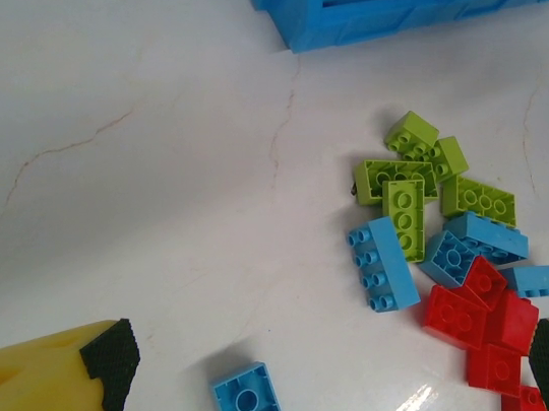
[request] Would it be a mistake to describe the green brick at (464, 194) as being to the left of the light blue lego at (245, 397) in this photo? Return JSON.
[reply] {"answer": "yes"}
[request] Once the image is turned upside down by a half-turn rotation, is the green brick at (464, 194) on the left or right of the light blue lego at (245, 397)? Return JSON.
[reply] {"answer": "left"}
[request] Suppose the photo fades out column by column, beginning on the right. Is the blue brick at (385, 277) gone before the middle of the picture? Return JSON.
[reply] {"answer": "yes"}
